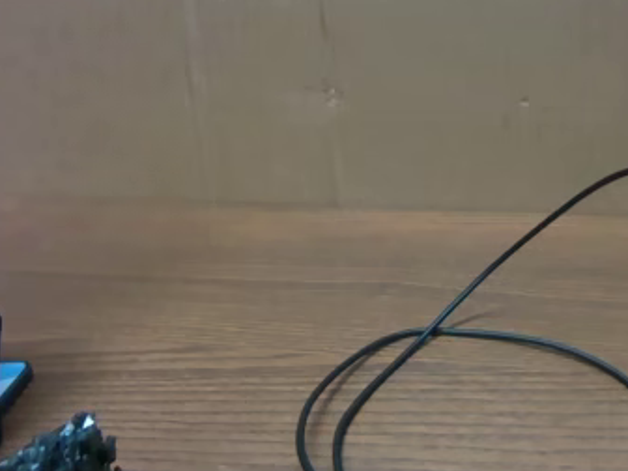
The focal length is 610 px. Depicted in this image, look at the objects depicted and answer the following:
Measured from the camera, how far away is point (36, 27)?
2.240 feet

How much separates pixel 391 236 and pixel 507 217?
4.83 inches

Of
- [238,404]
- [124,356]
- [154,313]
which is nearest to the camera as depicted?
[238,404]

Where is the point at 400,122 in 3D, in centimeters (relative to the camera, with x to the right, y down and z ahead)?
(8.8, -11.3, 60.3)

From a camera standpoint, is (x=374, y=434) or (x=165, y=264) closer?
(x=374, y=434)

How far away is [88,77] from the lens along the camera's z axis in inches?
27.08

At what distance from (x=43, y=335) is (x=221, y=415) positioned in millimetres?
182

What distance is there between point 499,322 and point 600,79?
0.264 metres

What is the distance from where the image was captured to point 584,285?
1.531ft

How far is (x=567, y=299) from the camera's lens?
450 millimetres

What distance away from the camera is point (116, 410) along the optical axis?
40.1cm

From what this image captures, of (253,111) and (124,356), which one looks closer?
(124,356)

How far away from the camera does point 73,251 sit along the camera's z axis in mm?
622

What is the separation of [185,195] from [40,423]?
0.350 metres

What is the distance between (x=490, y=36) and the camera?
0.544 meters

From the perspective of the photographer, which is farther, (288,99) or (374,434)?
(288,99)

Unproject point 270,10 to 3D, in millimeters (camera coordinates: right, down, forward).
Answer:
(-40, -218, 600)

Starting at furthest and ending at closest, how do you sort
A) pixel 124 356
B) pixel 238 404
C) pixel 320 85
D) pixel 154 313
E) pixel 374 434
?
pixel 320 85, pixel 154 313, pixel 124 356, pixel 238 404, pixel 374 434

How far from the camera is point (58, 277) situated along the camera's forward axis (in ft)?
1.889

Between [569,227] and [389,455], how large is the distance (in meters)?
0.330

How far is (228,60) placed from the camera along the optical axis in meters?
0.633

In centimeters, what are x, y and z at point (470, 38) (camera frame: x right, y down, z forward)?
(14.6, -18.5, 55.1)

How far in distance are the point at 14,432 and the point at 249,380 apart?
0.138 m
